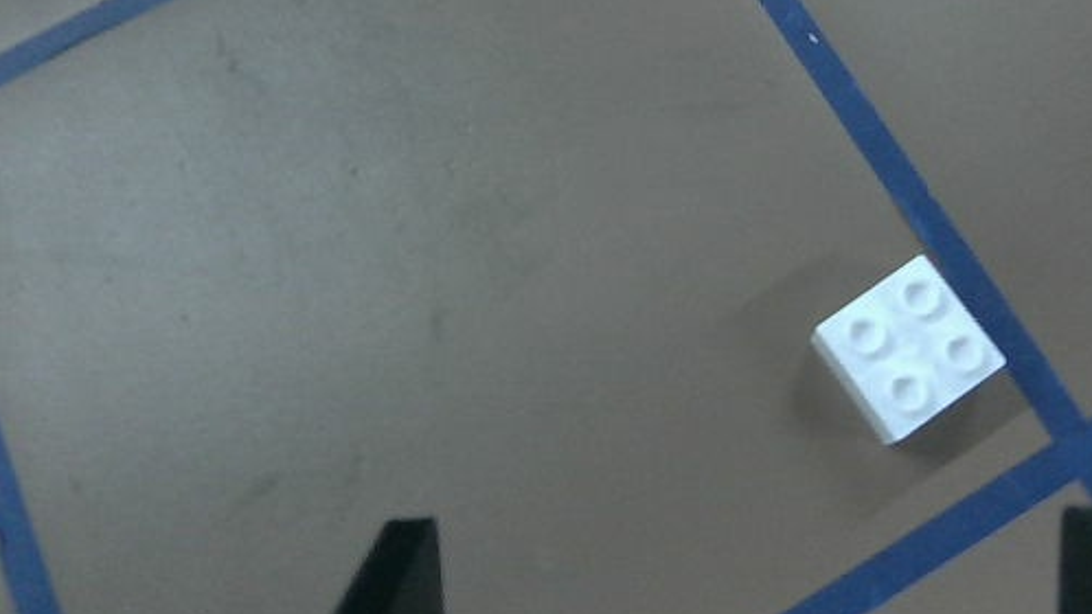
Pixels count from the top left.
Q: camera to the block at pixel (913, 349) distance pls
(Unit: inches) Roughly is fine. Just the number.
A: 9
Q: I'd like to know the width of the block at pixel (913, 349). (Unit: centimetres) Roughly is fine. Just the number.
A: 3
